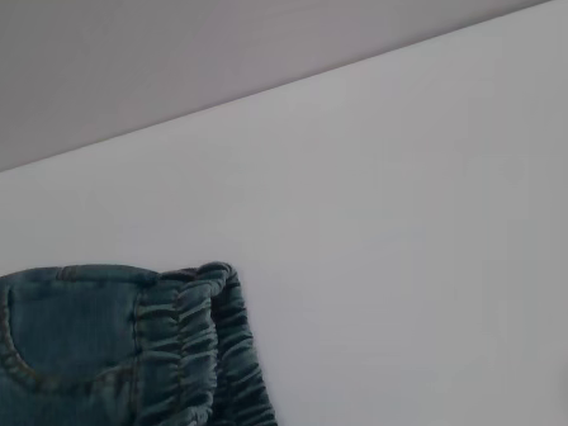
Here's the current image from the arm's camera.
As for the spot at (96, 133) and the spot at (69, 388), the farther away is the spot at (96, 133).
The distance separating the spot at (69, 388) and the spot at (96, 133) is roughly 17.8 centimeters.
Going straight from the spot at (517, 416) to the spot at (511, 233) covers 9.4 centimeters.
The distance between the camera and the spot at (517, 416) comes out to 33.0 centimeters.
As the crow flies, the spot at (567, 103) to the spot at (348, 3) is 13.3 centimeters.
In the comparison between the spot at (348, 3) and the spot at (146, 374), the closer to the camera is the spot at (146, 374).
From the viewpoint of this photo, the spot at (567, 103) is 42.7 centimeters away.
